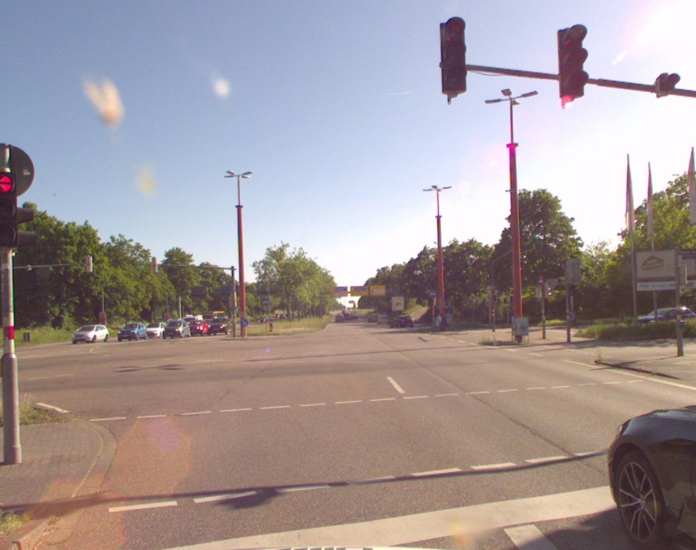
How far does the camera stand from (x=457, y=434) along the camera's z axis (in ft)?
26.1

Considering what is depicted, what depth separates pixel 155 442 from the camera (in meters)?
7.64

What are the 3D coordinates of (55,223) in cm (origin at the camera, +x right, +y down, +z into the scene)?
(-3109, -536, 6424)

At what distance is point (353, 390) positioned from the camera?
41.4ft

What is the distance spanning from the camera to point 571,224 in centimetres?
6672

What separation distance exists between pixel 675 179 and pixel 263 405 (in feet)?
122

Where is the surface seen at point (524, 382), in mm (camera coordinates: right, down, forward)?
(3895, 2379, 13901)

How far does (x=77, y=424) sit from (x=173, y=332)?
4202 cm

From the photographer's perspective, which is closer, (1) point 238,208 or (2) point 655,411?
(2) point 655,411

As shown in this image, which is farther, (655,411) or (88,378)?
(88,378)

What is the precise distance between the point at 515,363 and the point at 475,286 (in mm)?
58041

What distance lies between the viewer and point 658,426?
3797 mm

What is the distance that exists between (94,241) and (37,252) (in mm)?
6098

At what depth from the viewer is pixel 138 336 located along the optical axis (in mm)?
49375

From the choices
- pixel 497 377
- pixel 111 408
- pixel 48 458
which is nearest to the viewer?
pixel 48 458

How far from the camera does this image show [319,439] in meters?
7.77

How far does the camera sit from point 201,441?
7.66 meters

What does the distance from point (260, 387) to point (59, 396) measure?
4160 millimetres

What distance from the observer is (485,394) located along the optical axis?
11.9 meters

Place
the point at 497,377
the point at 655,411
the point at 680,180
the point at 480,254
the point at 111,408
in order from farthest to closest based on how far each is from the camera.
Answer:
the point at 480,254, the point at 680,180, the point at 497,377, the point at 111,408, the point at 655,411

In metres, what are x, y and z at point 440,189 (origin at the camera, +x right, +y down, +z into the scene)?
(8.14, -7.42, 56.64)

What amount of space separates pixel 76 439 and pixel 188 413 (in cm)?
234

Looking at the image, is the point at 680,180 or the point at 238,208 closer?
the point at 680,180
